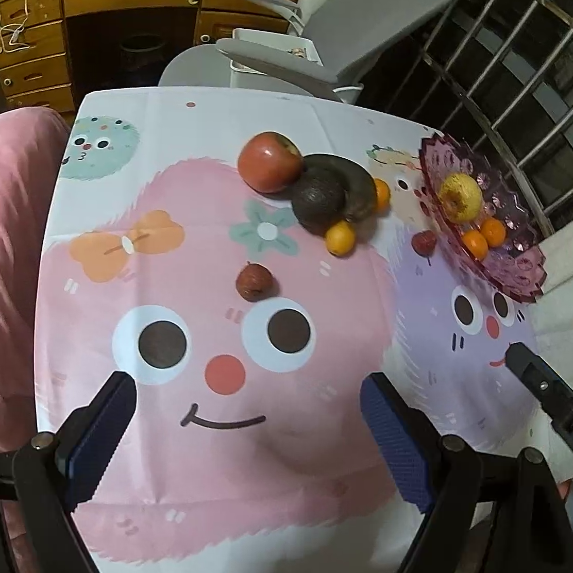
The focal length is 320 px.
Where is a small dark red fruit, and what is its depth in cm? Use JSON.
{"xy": [254, 281], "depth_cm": 27.0}
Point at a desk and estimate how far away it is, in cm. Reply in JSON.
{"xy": [195, 483], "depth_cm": 22.1}
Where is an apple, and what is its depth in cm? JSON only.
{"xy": [270, 162], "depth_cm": 29.4}
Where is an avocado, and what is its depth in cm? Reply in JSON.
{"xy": [318, 200], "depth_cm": 28.4}
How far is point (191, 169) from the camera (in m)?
0.332
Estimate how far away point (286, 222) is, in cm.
32.8
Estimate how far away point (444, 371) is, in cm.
29.9
